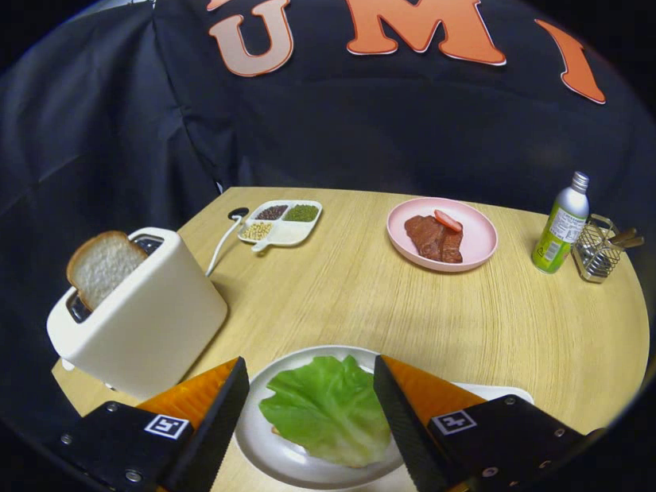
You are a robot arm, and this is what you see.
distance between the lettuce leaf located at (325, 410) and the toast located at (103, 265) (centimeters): 28.4
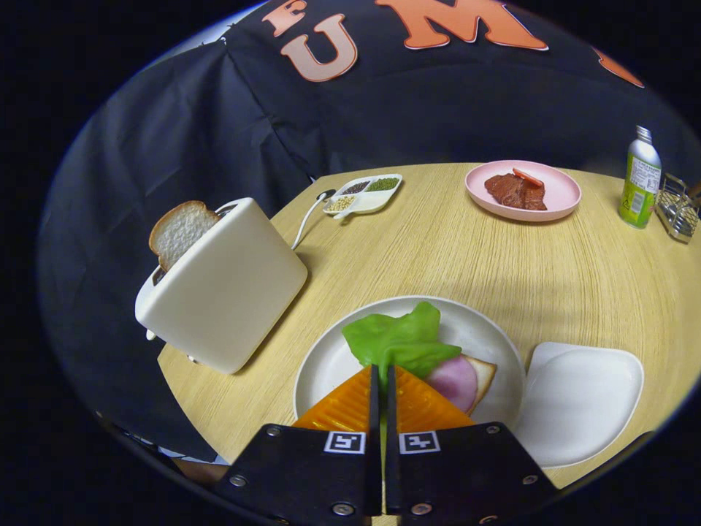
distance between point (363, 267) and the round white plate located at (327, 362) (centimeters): 17.2
